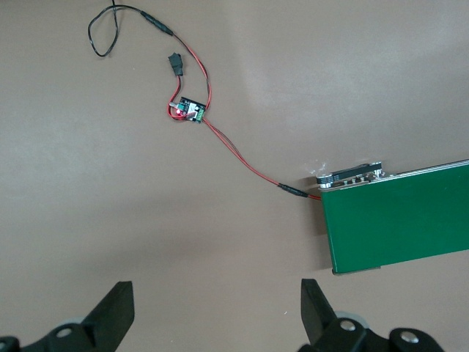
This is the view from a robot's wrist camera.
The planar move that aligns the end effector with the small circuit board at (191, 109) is 7.3 centimeters left and 15.8 centimeters up.
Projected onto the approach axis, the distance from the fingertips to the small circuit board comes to 37.3 centimeters.
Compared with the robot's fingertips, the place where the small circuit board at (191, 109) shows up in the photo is higher.
